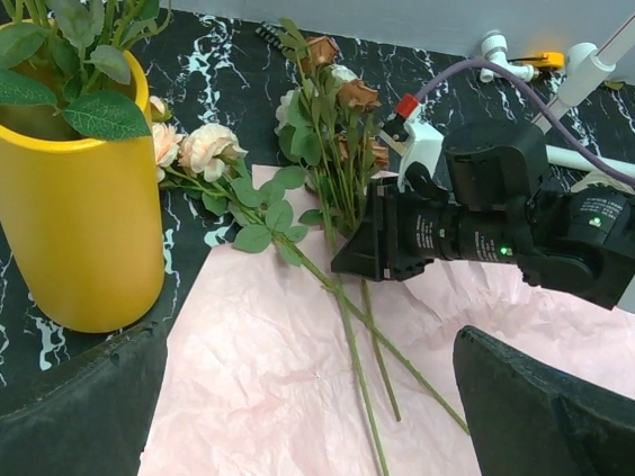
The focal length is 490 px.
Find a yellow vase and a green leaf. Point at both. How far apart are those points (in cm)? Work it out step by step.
Yellow vase: pixel (73, 190), depth ≈ 26.2 cm
Green leaf: pixel (104, 115), depth ≈ 24.6 cm
Offset across the image ≈ 4.3 cm
Depth offset = 26.2 − 24.6 = 1.6 cm
Total distance = √(offset across the image² + depth offset²) = √(4.3² + 1.6²) = 4.6 cm
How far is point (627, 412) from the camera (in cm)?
8.0
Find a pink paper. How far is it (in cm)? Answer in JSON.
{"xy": [259, 469], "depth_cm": 45.1}
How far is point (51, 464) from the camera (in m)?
0.09
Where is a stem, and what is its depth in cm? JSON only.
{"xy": [378, 353], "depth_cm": 53.2}
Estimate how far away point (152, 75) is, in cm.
59.5
